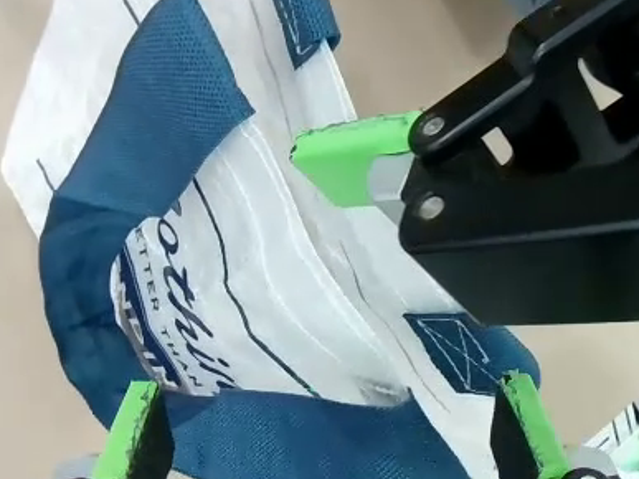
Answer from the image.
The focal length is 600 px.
<question>farther from camera: the spot at 342,63 than the spot at 478,273?
Options: No | Yes</question>
<answer>Yes</answer>
<question>Straight-line distance, the spot at 0,85 to the spot at 598,248?
Options: 0.405 m | 0.584 m</question>
<answer>0.405 m</answer>
<question>Tell me if the spot at 598,248 is beyond 0.04 m from the camera.
Options: No | Yes</question>
<answer>Yes</answer>
<question>Roughly how far is the spot at 342,63 from the spot at 626,299 in the actual scene?
Options: 0.634 m | 0.398 m</question>
<answer>0.398 m</answer>
<question>So how far away from us is the spot at 0,85 in this picture?
Options: 0.770 m | 0.368 m</question>
<answer>0.368 m</answer>
